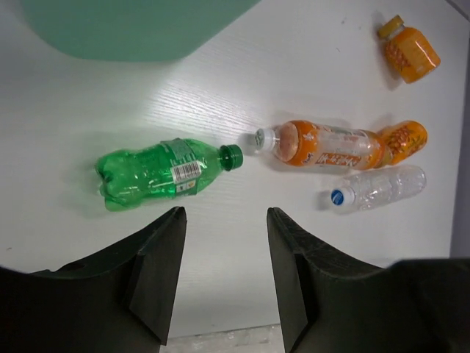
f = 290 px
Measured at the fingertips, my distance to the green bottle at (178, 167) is 15.3 centimetres.
